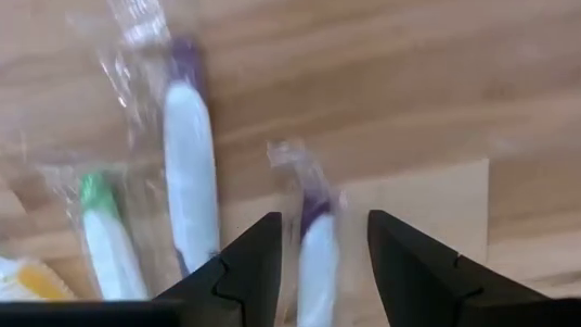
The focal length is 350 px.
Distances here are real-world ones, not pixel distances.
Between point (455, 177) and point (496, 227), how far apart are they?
0.075 feet

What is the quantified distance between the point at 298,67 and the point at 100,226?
0.075 meters

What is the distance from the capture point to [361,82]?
0.088 metres

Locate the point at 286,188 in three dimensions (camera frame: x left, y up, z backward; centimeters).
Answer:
(0.1, -0.7, -10.1)

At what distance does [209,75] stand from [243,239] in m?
0.041

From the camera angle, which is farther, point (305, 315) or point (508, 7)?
point (305, 315)

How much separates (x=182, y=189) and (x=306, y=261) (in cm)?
4.4

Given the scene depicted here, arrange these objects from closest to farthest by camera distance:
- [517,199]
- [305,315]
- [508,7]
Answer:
[508,7] < [517,199] < [305,315]

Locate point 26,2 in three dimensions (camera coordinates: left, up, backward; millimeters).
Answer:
(64, 39, -85)

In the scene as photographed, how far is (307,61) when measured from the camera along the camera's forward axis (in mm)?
87

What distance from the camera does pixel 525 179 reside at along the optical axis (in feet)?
0.319

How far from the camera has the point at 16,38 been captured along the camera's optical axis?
89mm

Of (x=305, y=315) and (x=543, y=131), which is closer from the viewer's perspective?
(x=543, y=131)

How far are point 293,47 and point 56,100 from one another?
0.214 feet

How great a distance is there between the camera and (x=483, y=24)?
0.081 meters

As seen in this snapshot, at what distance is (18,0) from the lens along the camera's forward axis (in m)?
0.085

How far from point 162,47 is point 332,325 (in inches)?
4.11

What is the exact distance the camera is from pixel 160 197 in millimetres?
104

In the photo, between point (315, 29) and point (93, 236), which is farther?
point (93, 236)

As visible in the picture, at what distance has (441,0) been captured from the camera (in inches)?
3.12

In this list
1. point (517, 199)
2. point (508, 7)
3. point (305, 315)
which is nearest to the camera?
point (508, 7)

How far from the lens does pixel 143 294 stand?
116mm

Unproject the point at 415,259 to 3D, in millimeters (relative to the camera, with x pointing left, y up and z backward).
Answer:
(-26, -20, -72)
